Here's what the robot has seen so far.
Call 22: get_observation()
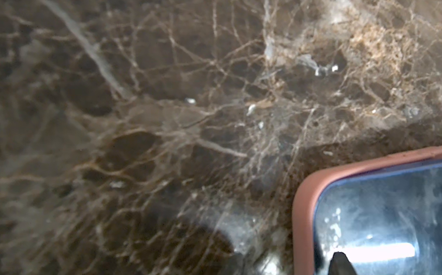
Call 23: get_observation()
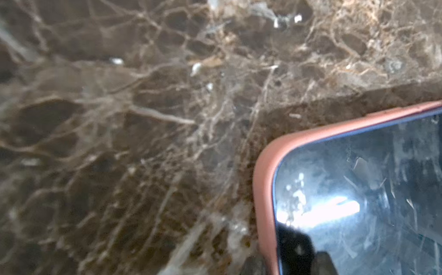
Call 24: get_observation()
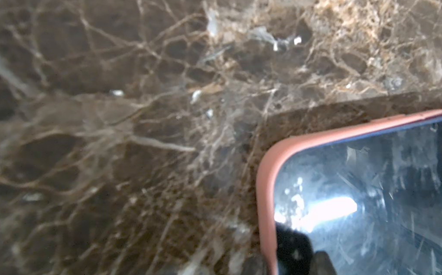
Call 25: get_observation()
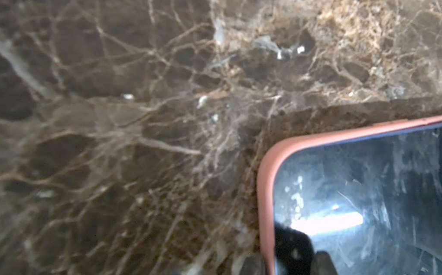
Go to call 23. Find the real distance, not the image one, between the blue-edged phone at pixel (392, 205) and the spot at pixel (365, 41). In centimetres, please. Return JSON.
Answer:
{"value_cm": 6}
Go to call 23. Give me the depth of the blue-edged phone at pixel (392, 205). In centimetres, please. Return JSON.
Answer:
{"value_cm": 10}
